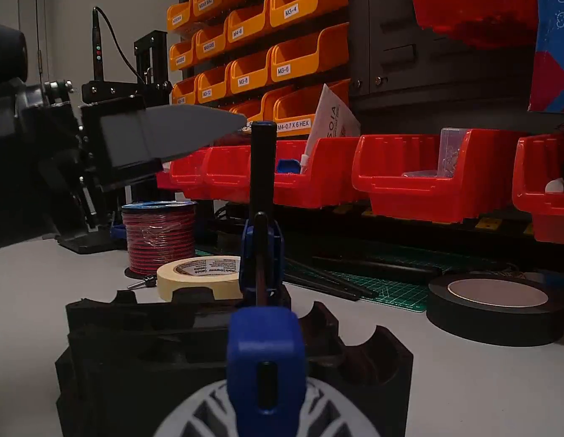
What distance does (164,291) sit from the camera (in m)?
0.394

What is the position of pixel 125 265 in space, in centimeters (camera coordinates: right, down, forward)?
(-22.1, 6.2, 56.1)

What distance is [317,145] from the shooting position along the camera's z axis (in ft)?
1.388

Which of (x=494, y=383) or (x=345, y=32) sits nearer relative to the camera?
(x=494, y=383)

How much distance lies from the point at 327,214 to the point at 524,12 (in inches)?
17.32

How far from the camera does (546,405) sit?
20.4 centimetres

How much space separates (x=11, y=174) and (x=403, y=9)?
509 mm

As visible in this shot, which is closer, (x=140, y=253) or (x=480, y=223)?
(x=140, y=253)

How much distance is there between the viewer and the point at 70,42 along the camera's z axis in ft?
5.973

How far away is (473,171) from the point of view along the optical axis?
0.312 metres

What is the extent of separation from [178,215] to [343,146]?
20.5cm

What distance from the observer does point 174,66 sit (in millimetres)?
794

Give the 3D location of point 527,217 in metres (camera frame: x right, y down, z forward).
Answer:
(0.304, -0.006, 0.494)

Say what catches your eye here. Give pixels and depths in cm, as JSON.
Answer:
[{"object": "clamp", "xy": [261, 373], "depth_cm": 10.5}]

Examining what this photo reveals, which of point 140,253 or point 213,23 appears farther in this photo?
point 213,23

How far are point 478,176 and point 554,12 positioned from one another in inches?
5.06

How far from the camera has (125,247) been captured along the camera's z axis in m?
0.673

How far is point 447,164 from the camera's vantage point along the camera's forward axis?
0.341 meters
